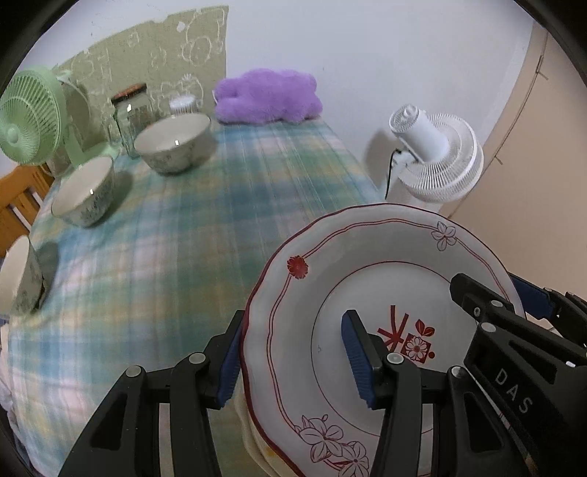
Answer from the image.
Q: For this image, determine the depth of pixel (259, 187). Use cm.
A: 30.3cm
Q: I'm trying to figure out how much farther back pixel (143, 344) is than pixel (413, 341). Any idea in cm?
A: 6.2cm
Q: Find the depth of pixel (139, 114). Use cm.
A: 26.3cm
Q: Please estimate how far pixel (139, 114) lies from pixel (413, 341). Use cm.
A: 47.7cm
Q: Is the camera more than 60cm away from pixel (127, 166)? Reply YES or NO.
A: NO
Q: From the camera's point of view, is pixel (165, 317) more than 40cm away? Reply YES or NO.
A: NO
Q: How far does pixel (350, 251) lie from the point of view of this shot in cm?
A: 13.5cm
